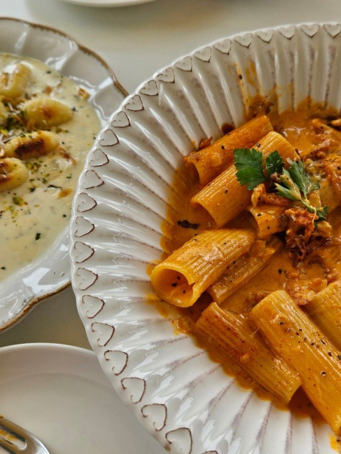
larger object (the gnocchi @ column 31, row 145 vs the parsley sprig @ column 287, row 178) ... parsley sprig
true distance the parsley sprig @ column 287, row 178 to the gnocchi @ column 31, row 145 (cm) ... 13.5
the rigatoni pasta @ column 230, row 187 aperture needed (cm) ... 1.7
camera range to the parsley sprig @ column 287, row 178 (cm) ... 29.8
